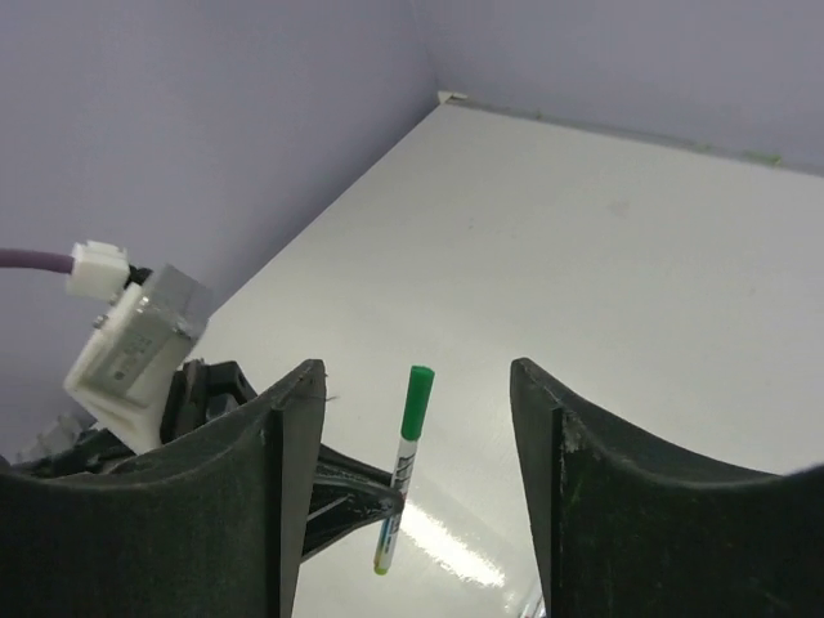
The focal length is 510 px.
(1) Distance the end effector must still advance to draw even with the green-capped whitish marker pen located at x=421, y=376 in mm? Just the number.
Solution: 53
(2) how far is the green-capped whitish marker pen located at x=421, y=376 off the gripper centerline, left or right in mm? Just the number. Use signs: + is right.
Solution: +2
